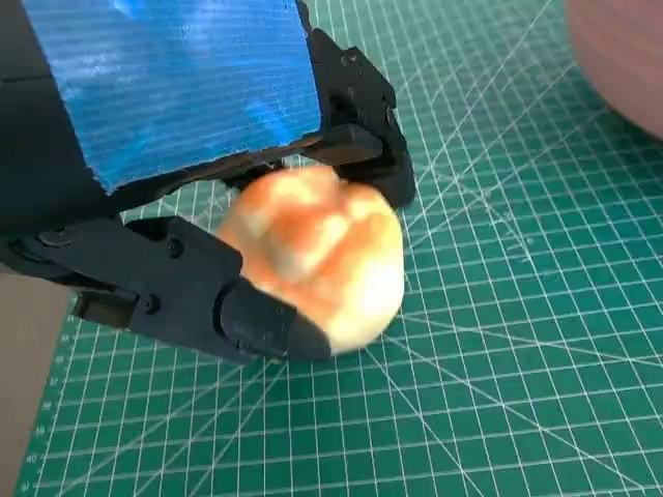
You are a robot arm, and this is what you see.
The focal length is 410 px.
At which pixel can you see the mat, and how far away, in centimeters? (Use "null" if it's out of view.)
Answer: column 518, row 343, 15.1 centimeters
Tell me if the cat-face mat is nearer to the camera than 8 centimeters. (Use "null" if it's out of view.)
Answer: null
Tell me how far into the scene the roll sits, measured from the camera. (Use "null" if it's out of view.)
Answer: The camera depth at the roll is 12.9 centimeters.
